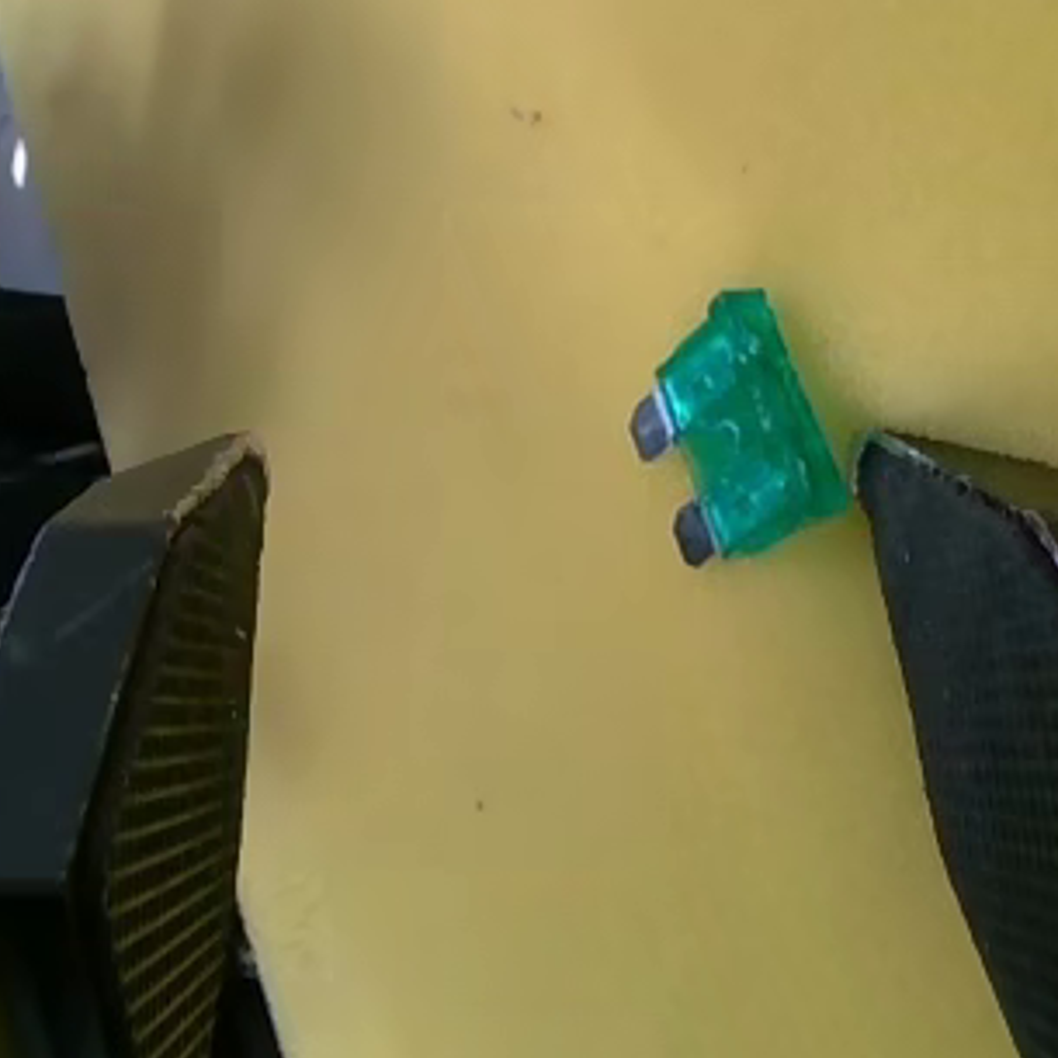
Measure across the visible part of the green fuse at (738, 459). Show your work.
Real span: about 1.8 cm
Opposite edges: (687, 338), (774, 542)
Span in pixels = sqrt((774 - 687)^2 + (542 - 338)^2) = 222 px
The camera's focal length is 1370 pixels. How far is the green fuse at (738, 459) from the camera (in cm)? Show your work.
Distance from the camera = focal length * real span / span in pixels = 1370 * 1.8 / 222 = 11.1 cm
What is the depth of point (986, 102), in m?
0.091
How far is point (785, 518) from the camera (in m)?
0.102
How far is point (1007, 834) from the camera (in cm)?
7.9
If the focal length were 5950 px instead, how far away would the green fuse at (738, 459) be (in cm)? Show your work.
Distance from the camera = focal length * real span / span in pixels = 5950 * 1.8 / 222 = 48.2 cm
